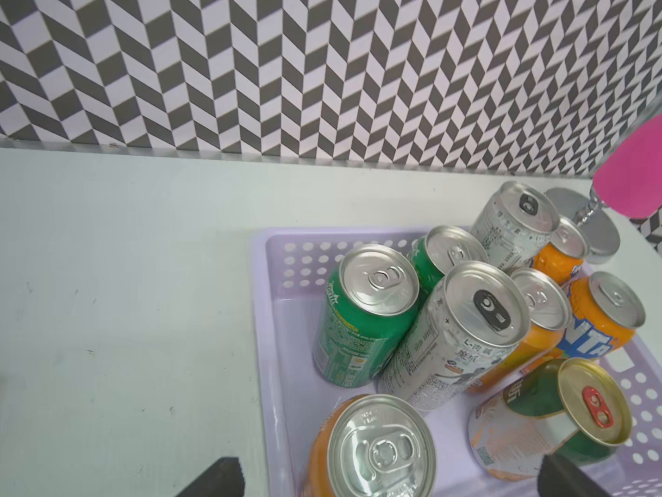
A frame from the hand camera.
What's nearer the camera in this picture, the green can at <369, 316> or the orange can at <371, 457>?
the orange can
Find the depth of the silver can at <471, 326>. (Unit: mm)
around 177 mm
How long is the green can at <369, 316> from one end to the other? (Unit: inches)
around 4.5 in
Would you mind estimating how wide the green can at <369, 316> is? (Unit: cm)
around 5.8 cm
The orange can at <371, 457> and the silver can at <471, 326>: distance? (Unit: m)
around 0.084 m
